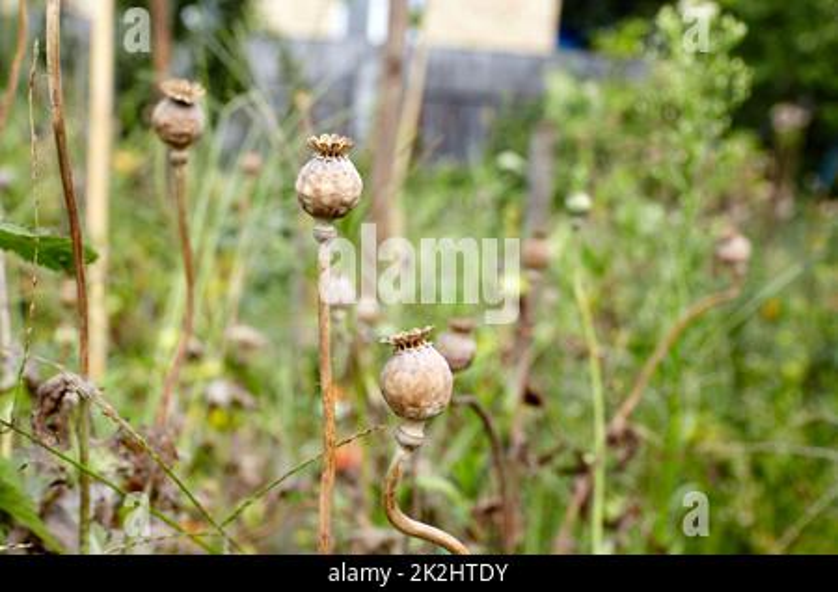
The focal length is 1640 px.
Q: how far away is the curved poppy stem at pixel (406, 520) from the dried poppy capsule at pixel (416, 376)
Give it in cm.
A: 9.0
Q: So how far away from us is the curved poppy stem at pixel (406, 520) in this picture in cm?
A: 88.4
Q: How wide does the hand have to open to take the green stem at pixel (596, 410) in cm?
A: 0.6
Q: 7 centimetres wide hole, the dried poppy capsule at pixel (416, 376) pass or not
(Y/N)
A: Y
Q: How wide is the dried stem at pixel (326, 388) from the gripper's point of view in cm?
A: 0.6
